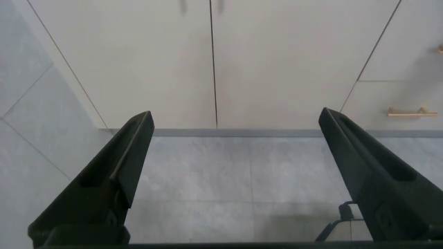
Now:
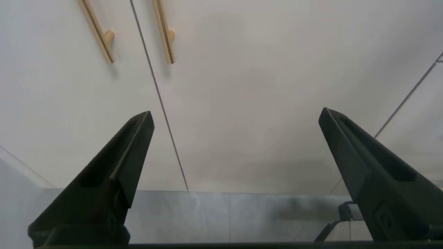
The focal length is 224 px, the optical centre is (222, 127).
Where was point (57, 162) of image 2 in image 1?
[120, 97]
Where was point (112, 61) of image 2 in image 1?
out of view
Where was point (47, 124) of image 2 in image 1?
[125, 56]
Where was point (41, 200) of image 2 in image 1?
[97, 139]
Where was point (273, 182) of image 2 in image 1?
[285, 115]
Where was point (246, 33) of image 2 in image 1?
out of view
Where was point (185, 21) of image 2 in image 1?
out of view
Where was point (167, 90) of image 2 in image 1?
[218, 22]
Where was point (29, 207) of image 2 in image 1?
[91, 141]
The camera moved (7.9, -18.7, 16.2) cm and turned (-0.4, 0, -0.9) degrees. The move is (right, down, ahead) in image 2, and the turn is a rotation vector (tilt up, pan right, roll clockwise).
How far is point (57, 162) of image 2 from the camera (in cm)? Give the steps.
Match in image 1: (120, 97)
Lens distortion: too large to triangulate
Estimated depth ≈ 52.5 cm
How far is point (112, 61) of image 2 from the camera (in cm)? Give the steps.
Match in image 1: out of view, so can't triangulate
Estimated depth ≈ 26.7 cm
